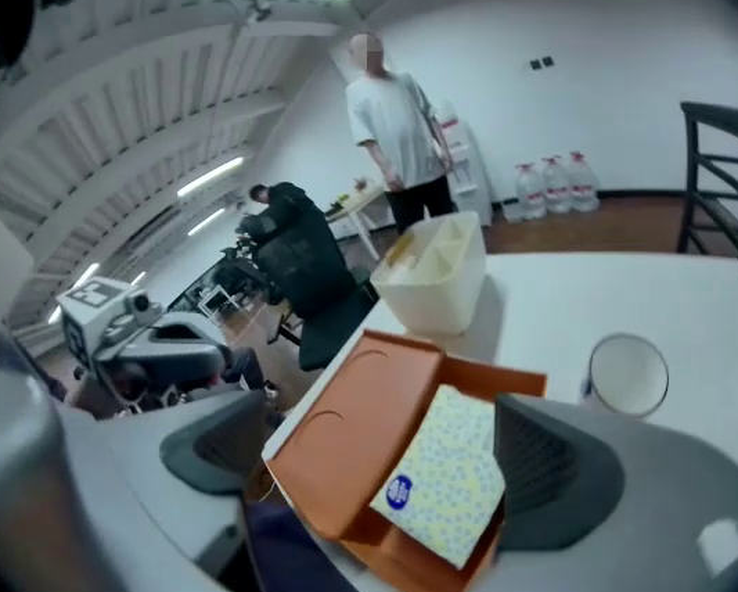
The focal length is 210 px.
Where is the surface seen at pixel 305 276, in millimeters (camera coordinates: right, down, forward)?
(-423, -129, 1359)

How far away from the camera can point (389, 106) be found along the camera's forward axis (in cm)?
95.0

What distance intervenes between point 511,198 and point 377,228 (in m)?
2.17

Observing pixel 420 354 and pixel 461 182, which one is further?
pixel 461 182

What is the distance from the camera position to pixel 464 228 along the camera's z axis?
1.254 ft

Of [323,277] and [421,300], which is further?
[323,277]

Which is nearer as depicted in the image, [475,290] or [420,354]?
[420,354]

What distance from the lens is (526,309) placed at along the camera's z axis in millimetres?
288

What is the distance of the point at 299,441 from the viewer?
0.24 metres

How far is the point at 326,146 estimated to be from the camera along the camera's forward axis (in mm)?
2806

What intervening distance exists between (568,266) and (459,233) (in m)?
0.22

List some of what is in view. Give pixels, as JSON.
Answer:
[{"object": "flat soft pack", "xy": [446, 474]}]

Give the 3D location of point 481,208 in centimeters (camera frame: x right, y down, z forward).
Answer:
(112.2, -88.6, 185.2)

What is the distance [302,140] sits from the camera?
116.38 inches

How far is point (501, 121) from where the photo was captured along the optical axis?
1.41 m

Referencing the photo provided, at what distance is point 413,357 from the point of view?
0.26 meters

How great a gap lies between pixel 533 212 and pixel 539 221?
111mm

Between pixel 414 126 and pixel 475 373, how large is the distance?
1.34 metres
